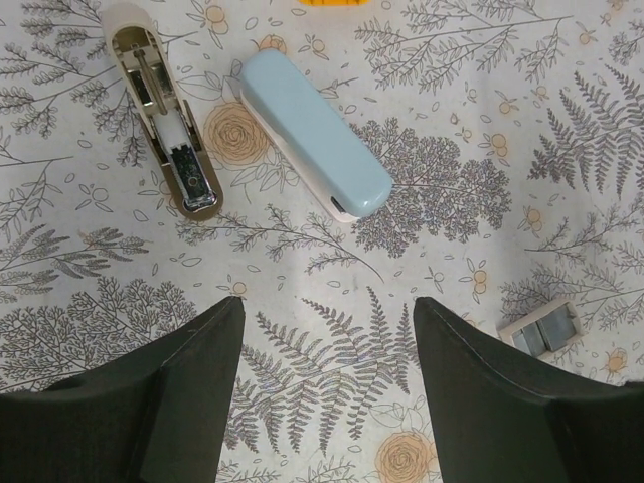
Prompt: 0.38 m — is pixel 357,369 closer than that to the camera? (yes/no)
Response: yes

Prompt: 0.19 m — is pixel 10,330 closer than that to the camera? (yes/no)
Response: no

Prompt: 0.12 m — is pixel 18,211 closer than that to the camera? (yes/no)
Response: no

